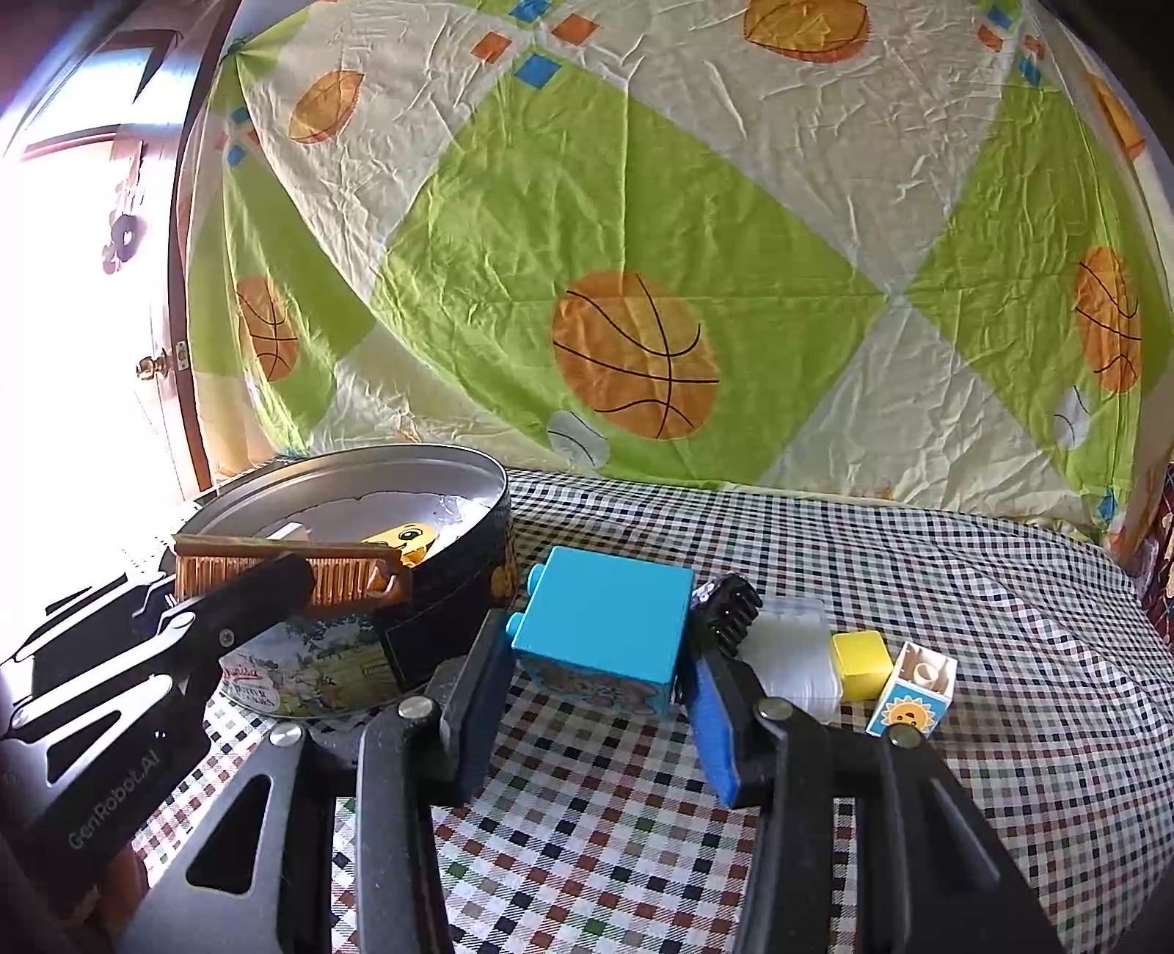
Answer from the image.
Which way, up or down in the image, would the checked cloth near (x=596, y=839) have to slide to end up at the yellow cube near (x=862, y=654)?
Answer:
Up.
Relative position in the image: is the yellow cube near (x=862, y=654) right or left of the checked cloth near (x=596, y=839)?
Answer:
Right.
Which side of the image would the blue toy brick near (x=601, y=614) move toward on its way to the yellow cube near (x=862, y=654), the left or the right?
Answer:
Right.
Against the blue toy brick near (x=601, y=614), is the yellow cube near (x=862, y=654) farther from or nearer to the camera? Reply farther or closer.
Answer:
Farther.
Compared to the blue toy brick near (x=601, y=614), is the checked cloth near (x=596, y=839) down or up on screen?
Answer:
Down.
